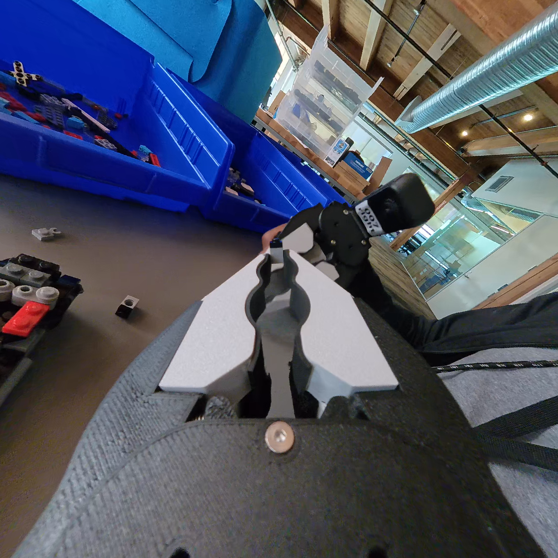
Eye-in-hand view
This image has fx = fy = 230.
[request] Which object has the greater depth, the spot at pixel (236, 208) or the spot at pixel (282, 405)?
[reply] spot at pixel (236, 208)
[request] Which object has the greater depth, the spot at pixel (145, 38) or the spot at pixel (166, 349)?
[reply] spot at pixel (145, 38)
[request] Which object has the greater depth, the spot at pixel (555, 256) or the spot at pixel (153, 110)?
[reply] spot at pixel (555, 256)
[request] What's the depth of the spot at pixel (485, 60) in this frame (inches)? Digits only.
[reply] 95.9
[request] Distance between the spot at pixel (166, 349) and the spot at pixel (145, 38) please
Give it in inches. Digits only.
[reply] 23.3
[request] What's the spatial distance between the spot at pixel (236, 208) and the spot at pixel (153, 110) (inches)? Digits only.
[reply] 8.3
